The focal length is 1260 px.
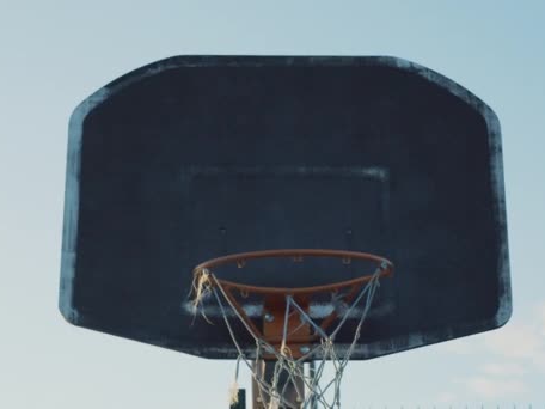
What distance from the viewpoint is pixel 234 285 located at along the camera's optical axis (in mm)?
5848

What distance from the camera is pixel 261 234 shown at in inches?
243

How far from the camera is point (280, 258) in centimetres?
589

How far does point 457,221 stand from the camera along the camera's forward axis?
6278 millimetres

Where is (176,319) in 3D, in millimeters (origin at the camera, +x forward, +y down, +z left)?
(6048, 554, 462)

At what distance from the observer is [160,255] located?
6.16m

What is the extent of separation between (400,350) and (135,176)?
158 cm

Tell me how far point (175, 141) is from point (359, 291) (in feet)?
4.08

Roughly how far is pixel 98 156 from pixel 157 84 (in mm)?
508

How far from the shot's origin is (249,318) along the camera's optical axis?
5889 millimetres

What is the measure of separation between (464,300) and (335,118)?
1156 millimetres

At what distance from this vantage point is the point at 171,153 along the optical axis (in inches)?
250

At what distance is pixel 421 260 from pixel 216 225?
1.03 m

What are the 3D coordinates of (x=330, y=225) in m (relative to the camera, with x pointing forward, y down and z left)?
(6.20, 0.10, -0.29)

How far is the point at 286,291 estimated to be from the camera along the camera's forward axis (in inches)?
230

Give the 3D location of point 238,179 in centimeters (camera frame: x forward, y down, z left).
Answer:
(630, -12, 17)

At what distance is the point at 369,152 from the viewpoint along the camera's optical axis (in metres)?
6.40

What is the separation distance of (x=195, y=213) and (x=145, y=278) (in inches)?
16.0
